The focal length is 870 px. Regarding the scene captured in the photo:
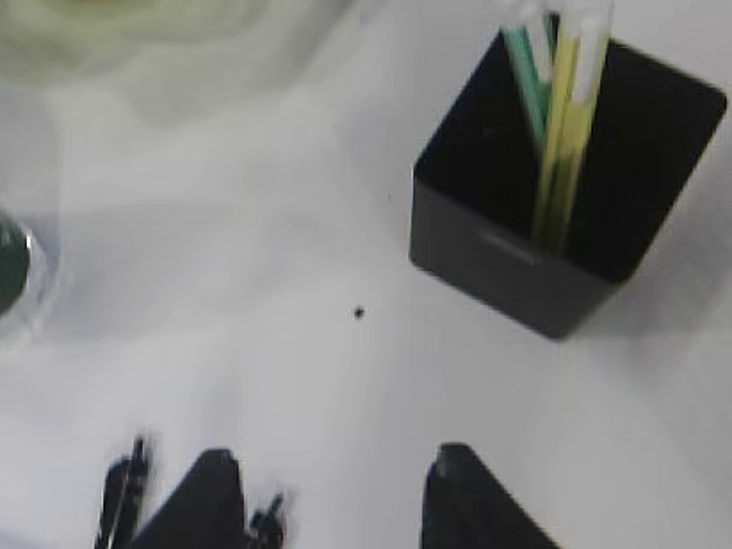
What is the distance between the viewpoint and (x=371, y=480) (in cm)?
34.9

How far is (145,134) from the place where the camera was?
1.302 ft

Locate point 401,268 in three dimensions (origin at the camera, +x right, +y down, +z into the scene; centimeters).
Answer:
(1.5, -0.3, 37.2)

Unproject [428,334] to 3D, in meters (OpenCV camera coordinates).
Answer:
(0.026, 0.025, 0.364)

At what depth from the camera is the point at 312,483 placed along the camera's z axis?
0.350m

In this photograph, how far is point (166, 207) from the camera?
0.386 metres

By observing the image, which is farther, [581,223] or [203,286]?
[203,286]

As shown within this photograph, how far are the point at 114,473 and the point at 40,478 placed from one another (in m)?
0.036

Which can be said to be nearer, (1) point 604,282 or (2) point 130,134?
(1) point 604,282

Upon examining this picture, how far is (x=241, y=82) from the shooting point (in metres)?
0.401

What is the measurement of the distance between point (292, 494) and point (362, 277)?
0.094m

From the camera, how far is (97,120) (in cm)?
40.1

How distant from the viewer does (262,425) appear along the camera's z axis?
0.357 meters

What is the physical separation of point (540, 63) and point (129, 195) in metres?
0.194

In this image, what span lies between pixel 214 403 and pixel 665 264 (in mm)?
195

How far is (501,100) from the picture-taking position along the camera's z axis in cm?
30.0

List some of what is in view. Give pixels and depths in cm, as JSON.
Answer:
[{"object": "pen holder", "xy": [499, 252], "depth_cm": 29.0}, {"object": "plate", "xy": [243, 2], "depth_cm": 41.0}]
